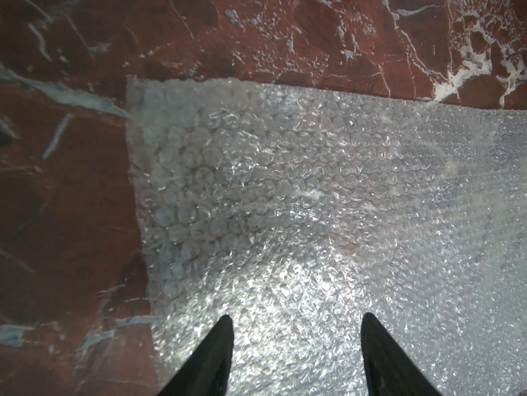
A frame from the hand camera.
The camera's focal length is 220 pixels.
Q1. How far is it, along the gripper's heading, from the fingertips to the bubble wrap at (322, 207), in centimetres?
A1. roughly 7.5 centimetres

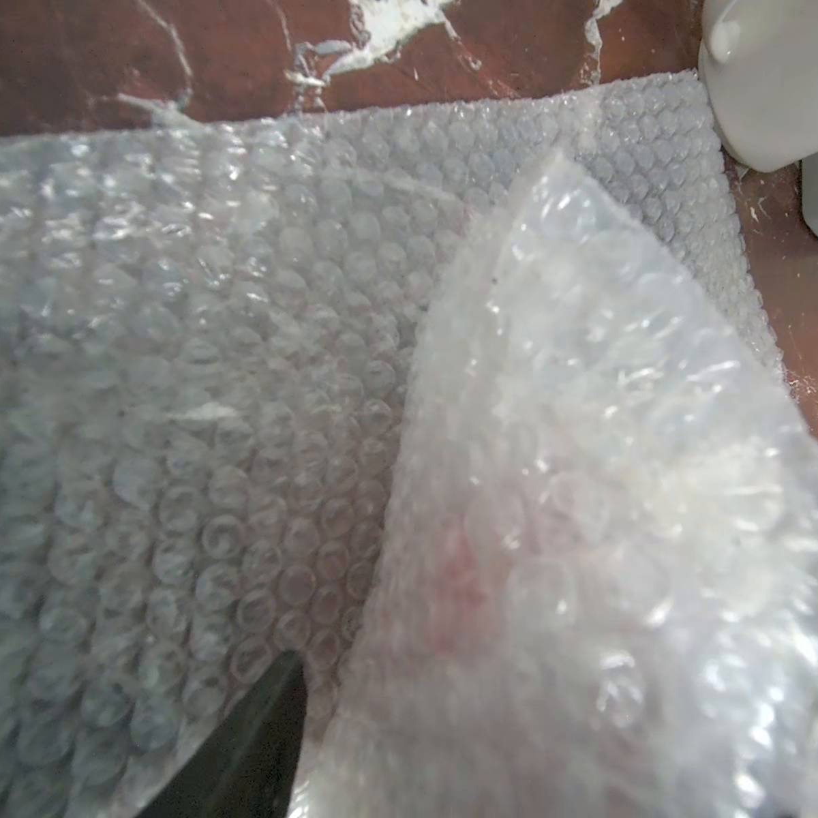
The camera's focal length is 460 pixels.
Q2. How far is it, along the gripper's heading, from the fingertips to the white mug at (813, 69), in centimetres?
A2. roughly 16.8 centimetres

